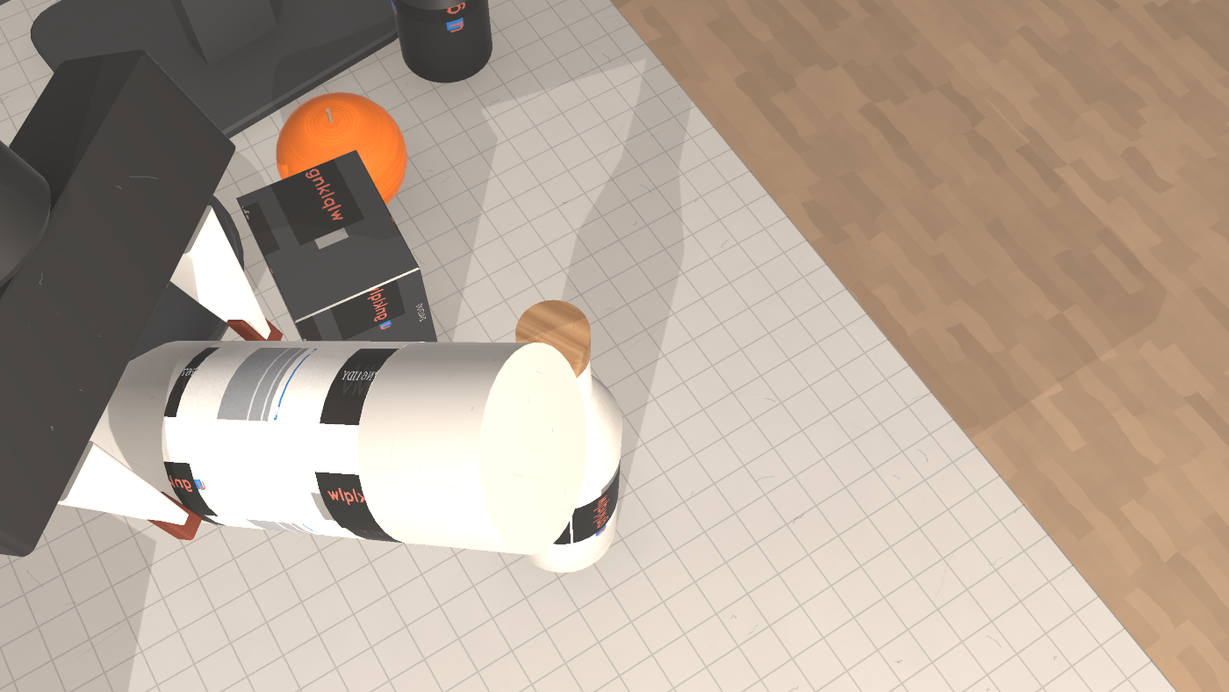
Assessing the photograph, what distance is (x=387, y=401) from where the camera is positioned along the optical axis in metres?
0.335

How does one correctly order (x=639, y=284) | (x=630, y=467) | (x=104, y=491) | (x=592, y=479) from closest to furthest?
1. (x=104, y=491)
2. (x=592, y=479)
3. (x=630, y=467)
4. (x=639, y=284)

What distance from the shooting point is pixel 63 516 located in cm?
68.4

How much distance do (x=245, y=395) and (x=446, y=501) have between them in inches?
3.03

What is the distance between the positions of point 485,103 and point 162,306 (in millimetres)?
248

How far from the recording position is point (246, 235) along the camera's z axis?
0.771 meters

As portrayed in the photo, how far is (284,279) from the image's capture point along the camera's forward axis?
2.013 ft

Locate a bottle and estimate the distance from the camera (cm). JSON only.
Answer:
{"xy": [359, 437], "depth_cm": 33.5}

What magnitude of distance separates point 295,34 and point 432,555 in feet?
1.259

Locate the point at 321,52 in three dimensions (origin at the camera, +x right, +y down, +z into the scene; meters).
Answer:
(-0.200, -0.200, 0.826)

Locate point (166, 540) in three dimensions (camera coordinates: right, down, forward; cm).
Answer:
(-25.1, 10.9, 67.9)

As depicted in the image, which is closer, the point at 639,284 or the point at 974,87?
the point at 639,284

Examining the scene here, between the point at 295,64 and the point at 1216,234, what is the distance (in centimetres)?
121.3

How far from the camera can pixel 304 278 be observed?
614 mm

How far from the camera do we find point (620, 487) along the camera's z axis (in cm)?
69.8

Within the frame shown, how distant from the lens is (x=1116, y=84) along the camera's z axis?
1643 mm

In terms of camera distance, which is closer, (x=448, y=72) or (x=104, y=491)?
(x=104, y=491)

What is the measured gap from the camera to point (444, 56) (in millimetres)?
798
